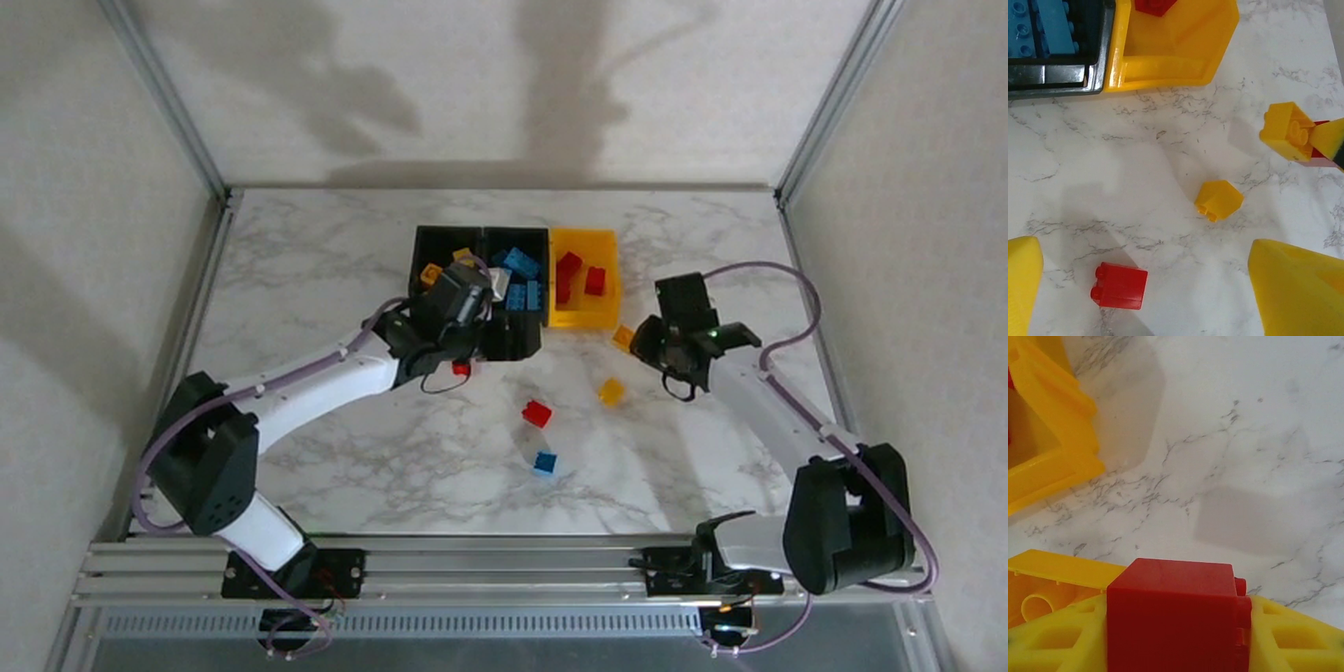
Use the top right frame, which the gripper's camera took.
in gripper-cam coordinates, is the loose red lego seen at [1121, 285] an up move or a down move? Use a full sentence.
In this camera frame, the fingers aim at the loose red lego seen at [1121, 285] once they move down.
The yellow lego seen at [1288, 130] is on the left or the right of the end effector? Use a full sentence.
The side of the gripper that the yellow lego seen at [1288, 130] is on is the right.
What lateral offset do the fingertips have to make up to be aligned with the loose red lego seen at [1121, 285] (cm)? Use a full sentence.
The left-right offset of the loose red lego seen at [1121, 285] with respect to the end effector is 2 cm left.
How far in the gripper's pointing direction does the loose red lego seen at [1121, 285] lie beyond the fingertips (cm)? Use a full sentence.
The forward offset of the loose red lego seen at [1121, 285] from the gripper's fingertips along the approach axis is 8 cm.
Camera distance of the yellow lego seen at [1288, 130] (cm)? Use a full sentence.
The camera is separated from the yellow lego seen at [1288, 130] by 21 cm.
